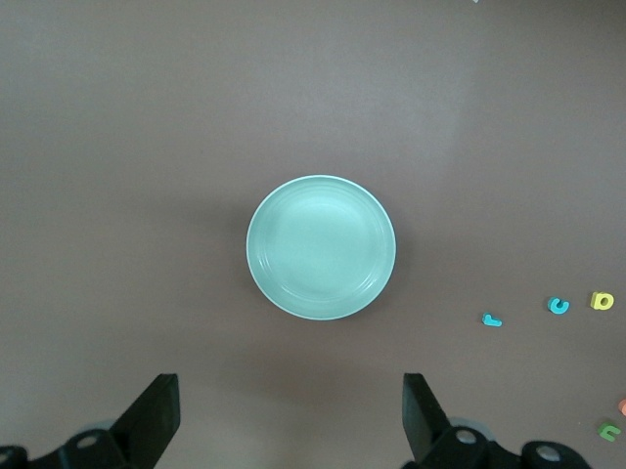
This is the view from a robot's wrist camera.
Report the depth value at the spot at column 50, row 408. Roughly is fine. 24 inches.
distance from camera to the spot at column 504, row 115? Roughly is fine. 19 inches.
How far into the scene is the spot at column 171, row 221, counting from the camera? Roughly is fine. 21 inches.
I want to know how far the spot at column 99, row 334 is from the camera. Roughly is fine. 22 inches.
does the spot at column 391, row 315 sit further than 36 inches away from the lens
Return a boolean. False
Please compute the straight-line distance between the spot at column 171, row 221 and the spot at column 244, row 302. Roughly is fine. 6 inches.
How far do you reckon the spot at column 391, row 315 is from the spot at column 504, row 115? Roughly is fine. 12 inches.
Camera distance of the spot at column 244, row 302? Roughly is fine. 22 inches.
